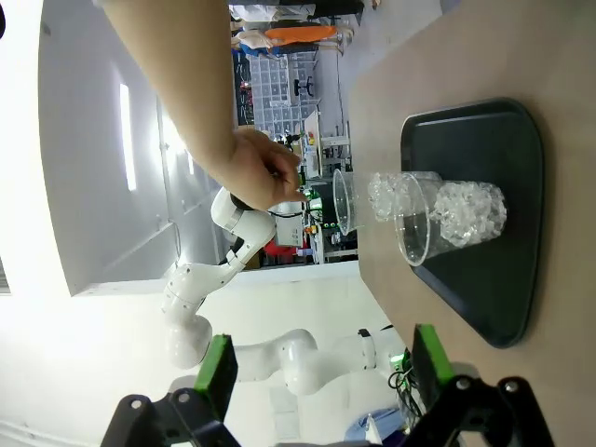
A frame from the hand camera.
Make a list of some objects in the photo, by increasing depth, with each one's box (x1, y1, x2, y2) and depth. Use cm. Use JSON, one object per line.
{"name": "clear plastic cup", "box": [394, 172, 507, 266], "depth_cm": 30.0}
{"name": "black tray", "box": [401, 99, 544, 347], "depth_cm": 34.2}
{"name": "blue cloth", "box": [345, 408, 405, 440], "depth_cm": 210.0}

